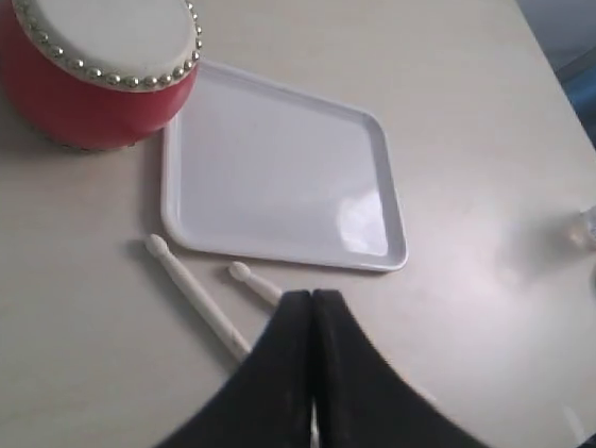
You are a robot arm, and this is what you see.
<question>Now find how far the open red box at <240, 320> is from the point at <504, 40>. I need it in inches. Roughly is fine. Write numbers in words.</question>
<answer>Open red box not found.</answer>
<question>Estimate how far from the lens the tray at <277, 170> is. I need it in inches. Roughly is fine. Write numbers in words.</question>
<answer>Twenty inches.</answer>
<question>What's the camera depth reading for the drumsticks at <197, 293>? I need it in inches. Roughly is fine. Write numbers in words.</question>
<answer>Sixteen inches.</answer>
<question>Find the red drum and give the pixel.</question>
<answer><69, 117></answer>
